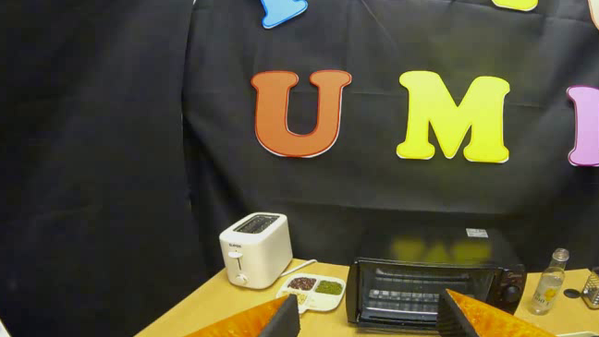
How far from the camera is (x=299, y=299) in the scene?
0.598 meters

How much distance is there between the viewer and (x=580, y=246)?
0.570 meters

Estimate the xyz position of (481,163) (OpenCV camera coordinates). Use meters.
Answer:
(0.483, -0.017, 0.683)

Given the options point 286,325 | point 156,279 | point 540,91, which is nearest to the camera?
point 286,325

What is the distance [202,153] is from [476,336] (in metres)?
0.935

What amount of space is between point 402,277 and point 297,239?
36.8 cm

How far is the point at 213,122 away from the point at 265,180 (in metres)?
0.262

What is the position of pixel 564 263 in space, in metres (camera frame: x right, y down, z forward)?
(0.497, 0.216, 0.370)

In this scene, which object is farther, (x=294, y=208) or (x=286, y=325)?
(x=294, y=208)

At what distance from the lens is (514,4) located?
58.2 cm

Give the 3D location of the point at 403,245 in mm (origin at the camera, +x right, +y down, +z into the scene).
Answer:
(189, 164, 507)

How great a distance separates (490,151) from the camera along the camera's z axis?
67.5 cm

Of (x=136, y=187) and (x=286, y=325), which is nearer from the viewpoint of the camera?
(x=286, y=325)

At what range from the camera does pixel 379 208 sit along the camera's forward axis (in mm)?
785

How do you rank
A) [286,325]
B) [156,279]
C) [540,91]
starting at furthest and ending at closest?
[156,279], [540,91], [286,325]

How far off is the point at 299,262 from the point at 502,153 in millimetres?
667

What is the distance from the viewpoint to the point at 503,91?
0.642 metres

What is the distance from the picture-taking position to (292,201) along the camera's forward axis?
34.05 inches

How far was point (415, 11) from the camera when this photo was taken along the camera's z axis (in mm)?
703

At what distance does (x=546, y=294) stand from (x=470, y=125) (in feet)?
1.750

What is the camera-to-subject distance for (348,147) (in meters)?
0.809

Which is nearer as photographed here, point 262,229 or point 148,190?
point 262,229

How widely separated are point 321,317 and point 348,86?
674 mm
